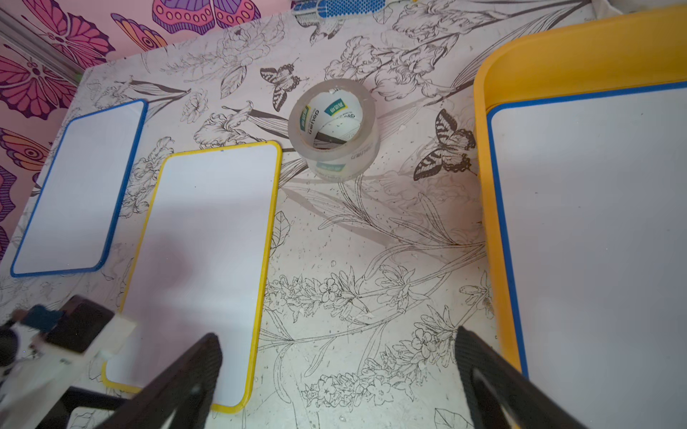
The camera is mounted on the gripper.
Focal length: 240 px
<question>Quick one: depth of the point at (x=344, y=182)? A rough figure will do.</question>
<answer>roughly 30 centimetres</answer>
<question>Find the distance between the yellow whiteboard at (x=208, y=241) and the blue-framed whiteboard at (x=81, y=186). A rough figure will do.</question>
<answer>roughly 32 centimetres</answer>
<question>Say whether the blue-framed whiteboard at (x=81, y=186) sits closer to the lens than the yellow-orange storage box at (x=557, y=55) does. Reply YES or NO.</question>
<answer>NO</answer>
